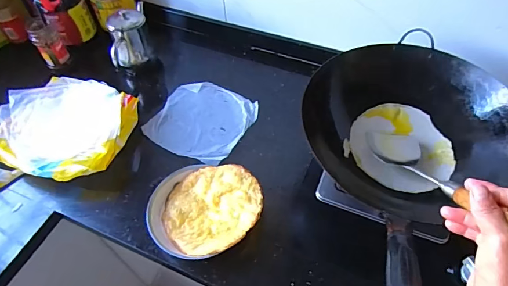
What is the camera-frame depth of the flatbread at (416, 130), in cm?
67.3
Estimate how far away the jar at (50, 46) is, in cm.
89.9
